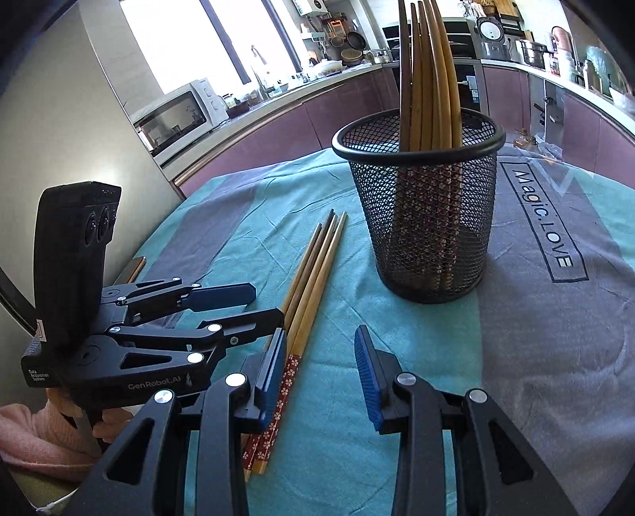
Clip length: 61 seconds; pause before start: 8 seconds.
Q1. The spot at (357, 431) is how far from the camera in mm?
A1. 106 mm

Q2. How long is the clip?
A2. The clip is 61 seconds long.

Q3. Find the distance between the spot at (265, 361) and the camera. Report lengths in mm.
A3. 91 mm

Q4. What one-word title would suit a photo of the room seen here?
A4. Kitchen

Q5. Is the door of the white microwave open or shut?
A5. The microwave door is shut.

Q6. Give the depth of the spot at (448, 146) relative to the camera. Report lengths in mm.
A6. 105 mm

Q7. The microwave at (175, 115) and the spot at (401, 137): which one is nearer to the camera?
A7. the spot at (401, 137)

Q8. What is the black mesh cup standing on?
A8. On the blue and grey cloth

